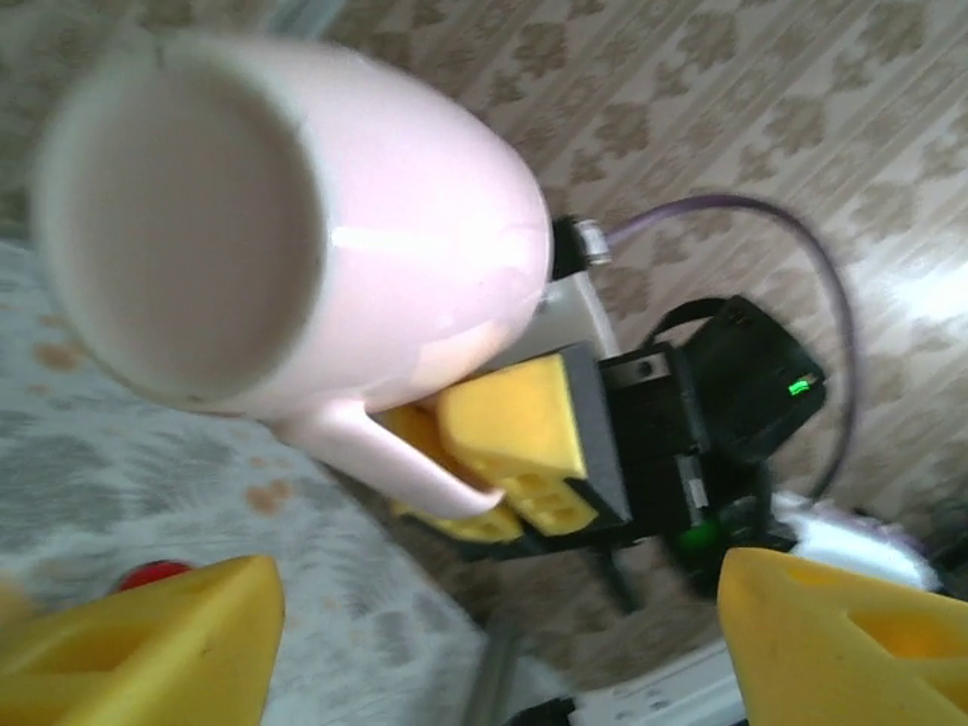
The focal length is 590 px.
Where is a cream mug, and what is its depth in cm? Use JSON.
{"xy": [288, 241], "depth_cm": 8.3}
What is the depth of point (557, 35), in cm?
70.6
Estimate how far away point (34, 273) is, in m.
0.627
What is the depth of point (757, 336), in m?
0.252
